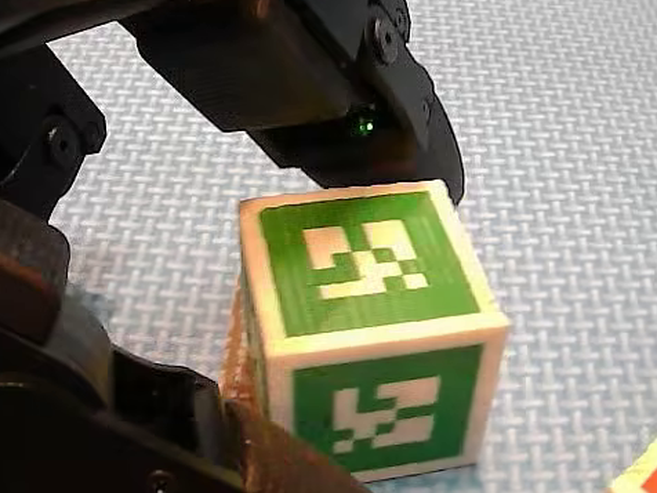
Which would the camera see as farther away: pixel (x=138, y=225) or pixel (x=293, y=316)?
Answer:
Pixel (x=138, y=225)
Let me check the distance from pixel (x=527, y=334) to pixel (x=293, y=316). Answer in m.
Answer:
0.061 meters
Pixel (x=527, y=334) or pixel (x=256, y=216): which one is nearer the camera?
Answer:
Pixel (x=256, y=216)
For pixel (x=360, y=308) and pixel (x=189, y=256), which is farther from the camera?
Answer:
Pixel (x=189, y=256)
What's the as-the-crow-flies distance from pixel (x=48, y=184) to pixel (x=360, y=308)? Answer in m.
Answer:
0.048 meters
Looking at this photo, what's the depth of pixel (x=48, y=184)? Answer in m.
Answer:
0.130 meters
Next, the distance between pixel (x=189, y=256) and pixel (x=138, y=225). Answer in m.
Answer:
0.015 meters
